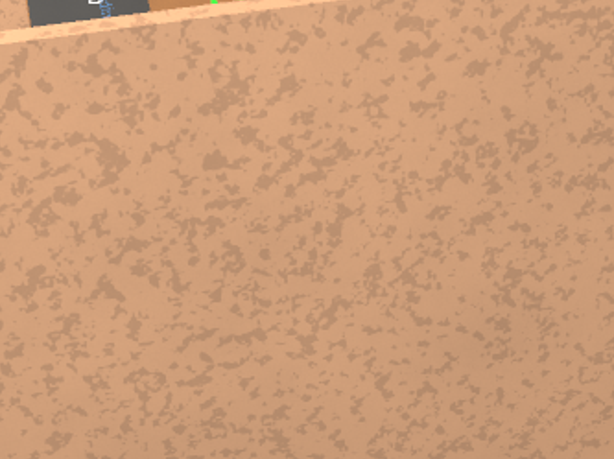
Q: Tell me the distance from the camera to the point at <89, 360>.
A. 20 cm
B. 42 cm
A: B.
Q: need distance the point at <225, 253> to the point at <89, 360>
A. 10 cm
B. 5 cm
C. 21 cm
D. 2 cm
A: B.
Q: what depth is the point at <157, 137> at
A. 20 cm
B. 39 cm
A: B.
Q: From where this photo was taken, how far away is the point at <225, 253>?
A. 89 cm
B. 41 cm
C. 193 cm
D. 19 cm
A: B.
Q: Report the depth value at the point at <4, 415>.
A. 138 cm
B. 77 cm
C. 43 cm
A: C.
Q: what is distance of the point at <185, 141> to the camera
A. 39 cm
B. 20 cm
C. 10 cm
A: A.
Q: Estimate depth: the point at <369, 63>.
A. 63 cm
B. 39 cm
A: B.
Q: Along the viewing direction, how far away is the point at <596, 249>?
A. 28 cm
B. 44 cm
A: B.
